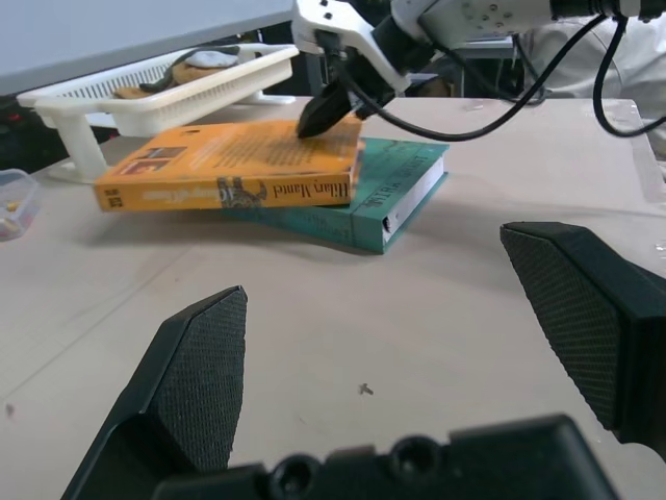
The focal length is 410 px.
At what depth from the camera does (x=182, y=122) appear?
50.3 cm

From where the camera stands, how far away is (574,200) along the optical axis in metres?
0.36

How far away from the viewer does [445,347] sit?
0.23 metres

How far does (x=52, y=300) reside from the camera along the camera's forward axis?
296 millimetres

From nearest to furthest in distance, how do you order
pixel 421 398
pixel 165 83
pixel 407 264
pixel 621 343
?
pixel 621 343 → pixel 421 398 → pixel 407 264 → pixel 165 83

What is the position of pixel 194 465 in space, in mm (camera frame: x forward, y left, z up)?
(68, 24, -36)

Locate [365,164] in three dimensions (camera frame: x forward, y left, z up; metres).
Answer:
(0.380, -0.027, 0.079)

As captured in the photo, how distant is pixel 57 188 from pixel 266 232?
30.3cm

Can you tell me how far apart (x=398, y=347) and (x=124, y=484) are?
182 mm

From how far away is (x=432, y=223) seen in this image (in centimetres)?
33.3

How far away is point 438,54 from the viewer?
12.97 inches

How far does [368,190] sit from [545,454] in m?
0.30

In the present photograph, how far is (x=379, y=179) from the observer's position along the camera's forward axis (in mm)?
353

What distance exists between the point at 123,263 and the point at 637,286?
13.52 inches

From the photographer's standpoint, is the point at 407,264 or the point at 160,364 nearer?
the point at 160,364

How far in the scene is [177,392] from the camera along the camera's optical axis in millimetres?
69

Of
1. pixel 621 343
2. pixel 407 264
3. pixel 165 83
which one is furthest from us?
pixel 165 83

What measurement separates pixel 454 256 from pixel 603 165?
9.83 inches

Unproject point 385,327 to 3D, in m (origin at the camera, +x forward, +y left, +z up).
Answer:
(0.242, -0.029, -0.046)

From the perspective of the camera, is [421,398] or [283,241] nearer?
[421,398]

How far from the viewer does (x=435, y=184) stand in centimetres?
39.0

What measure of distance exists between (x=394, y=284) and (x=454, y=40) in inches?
7.49
